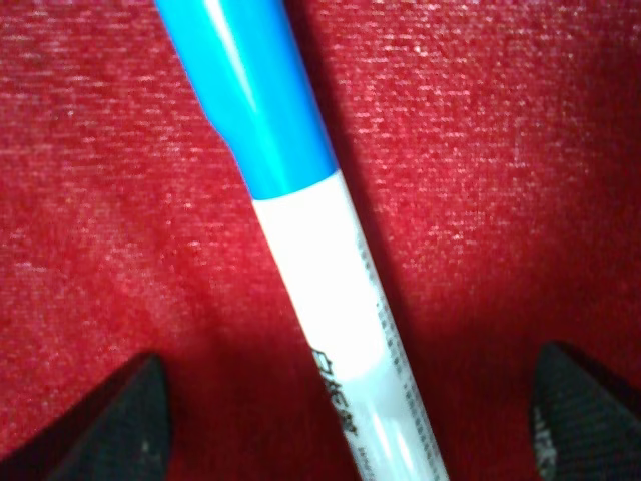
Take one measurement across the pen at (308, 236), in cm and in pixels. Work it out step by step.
True span ≈ 1.4 cm
Edges: (271, 253), (356, 216)
Span in pixels = √((356 − 271)² + (253 − 216)²) = 93 px
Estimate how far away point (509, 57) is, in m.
0.098
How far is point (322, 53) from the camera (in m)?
0.096
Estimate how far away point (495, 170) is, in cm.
10.4
